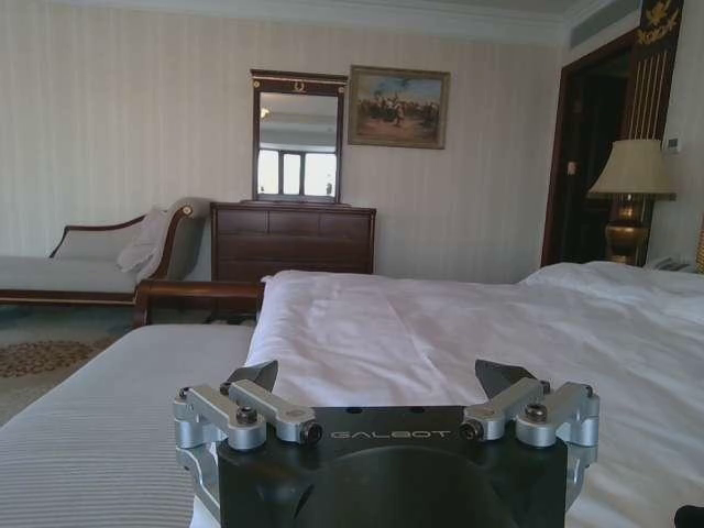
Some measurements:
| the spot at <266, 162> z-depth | 338 cm |
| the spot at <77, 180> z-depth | 329 cm |
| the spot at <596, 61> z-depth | 314 cm |
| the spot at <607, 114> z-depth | 346 cm |
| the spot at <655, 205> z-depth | 255 cm |
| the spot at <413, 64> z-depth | 343 cm |
